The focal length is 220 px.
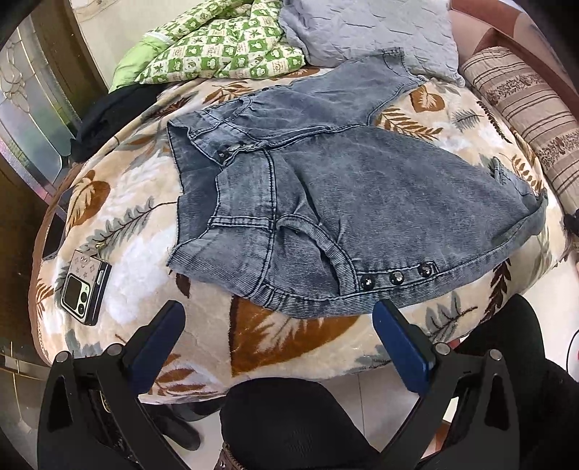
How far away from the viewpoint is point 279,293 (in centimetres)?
17.3

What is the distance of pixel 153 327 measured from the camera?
78 millimetres

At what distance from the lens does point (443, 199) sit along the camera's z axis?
8.33 inches

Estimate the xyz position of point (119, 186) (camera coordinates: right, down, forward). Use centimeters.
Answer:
(-26.1, -8.3, 29.3)

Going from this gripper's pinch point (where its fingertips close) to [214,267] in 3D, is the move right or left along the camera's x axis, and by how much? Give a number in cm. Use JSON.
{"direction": "left", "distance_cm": 4.6}

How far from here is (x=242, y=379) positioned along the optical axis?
0.177 metres

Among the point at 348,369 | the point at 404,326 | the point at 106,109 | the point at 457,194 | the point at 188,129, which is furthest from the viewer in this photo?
the point at 106,109

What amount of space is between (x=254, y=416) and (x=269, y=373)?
45 mm

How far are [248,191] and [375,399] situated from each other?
601mm

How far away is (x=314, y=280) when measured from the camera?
181mm

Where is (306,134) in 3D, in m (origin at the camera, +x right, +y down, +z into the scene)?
(0.037, -0.136, 0.274)

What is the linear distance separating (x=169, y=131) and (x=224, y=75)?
0.765 feet

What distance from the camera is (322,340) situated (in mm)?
180

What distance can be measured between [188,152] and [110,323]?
0.835 feet

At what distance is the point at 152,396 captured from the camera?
6.71 inches

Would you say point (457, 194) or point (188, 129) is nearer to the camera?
point (457, 194)

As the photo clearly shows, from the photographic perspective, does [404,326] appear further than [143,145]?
No

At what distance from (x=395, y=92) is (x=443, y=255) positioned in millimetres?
386

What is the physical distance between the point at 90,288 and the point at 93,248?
57mm

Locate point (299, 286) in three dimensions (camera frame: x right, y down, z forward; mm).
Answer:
(17, 41, 181)

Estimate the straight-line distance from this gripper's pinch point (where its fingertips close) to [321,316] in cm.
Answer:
6.8

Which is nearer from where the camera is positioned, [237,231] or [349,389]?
[237,231]

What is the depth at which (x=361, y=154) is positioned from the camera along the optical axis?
0.253m

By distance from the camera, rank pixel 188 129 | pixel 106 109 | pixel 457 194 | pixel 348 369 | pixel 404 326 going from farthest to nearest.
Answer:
pixel 106 109 > pixel 188 129 > pixel 457 194 > pixel 348 369 > pixel 404 326

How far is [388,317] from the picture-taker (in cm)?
9.1

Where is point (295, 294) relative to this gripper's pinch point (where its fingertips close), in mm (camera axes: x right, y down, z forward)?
(14, 12, 47)

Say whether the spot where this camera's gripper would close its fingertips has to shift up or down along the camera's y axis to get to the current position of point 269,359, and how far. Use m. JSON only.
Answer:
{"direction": "down", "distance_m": 0.074}
